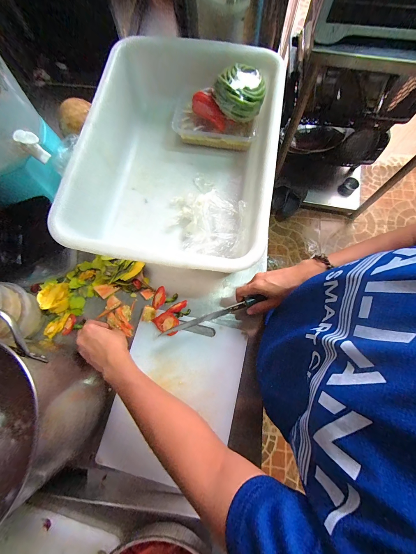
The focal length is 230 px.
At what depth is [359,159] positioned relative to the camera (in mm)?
1272

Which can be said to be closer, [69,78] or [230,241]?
[230,241]

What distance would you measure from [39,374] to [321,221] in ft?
4.883

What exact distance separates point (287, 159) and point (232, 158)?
0.963 meters

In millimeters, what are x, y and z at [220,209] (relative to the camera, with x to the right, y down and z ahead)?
(26, -142, 485)

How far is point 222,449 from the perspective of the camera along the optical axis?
0.911ft

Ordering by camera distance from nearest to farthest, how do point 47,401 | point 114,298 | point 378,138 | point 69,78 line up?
point 47,401
point 114,298
point 69,78
point 378,138

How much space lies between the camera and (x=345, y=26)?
1.992 ft

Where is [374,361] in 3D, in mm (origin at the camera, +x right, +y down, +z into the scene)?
(130, 66, 182)

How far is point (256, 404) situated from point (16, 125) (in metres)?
0.651

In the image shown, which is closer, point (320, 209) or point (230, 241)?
point (230, 241)

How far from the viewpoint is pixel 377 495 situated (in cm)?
14.4

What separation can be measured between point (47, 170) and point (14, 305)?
26.9 cm

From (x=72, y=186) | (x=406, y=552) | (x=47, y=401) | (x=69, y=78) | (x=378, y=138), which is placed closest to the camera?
(x=406, y=552)

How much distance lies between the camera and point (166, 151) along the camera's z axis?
22.27 inches

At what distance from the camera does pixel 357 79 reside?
948 mm

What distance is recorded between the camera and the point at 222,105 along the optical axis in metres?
0.477

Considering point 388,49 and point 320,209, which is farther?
point 320,209

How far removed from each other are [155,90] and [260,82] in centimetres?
25.9

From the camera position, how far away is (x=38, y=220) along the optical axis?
1.711ft

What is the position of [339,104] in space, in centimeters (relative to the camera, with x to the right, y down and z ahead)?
(60.3, -79.1, 106.6)

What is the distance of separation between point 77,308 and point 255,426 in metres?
0.405

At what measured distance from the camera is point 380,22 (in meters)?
0.618
